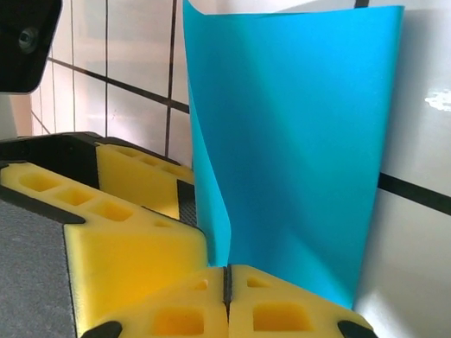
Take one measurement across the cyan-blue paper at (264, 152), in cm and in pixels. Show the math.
Physical span ≈ 5.3 cm
Endpoints: (193, 150), (380, 157)
Apparent span = √((380 − 193)² + (157 − 150)²) = 187 px
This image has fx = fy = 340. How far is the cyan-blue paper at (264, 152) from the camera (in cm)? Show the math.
Depth = focal length × physical span / apparent span = 340 × 5.3 / 187 = 9.6 cm
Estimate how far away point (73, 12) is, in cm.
30.7
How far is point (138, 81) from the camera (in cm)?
20.2
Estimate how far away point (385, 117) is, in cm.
8.0
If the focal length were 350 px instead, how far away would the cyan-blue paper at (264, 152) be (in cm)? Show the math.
Depth = focal length × physical span / apparent span = 350 × 5.3 / 187 = 9.9 cm
